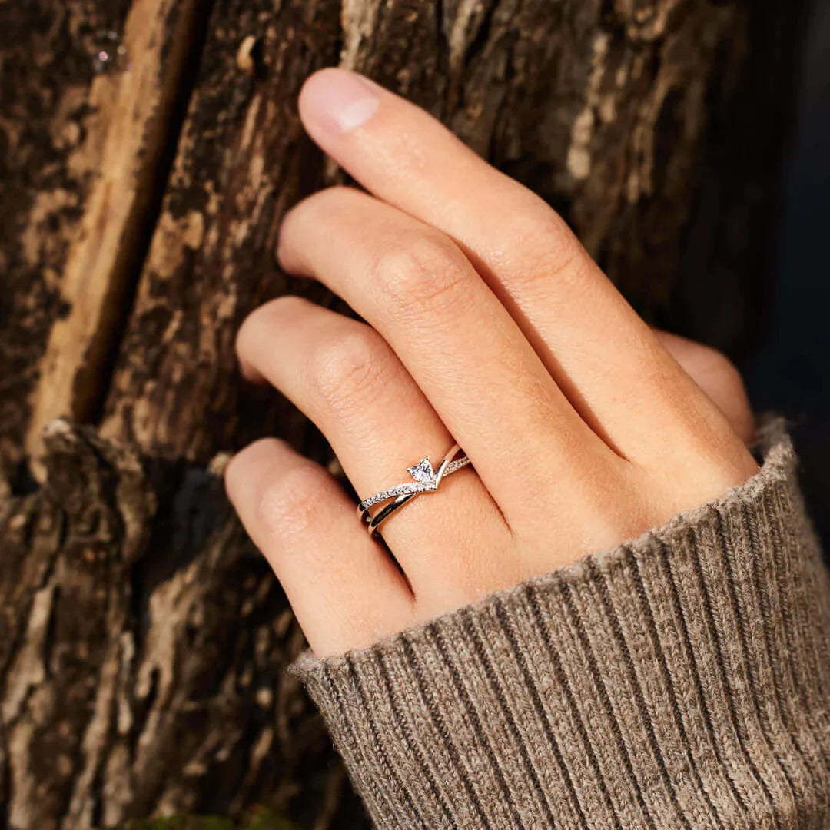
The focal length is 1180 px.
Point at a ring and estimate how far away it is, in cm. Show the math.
Location: (410, 488)
Opposite edges: (360, 520), (463, 454)
Apparent size = √((463 − 360)² + (520 − 454)²) = 122 px
Actual size ≈ 1.9 cm
Depth = focal length × actual size ÷ apparent size = 1180 × 1.9 ÷ 122 = 18.4 cm
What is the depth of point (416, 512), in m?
0.184
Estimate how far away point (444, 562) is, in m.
0.181
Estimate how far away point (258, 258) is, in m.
0.207
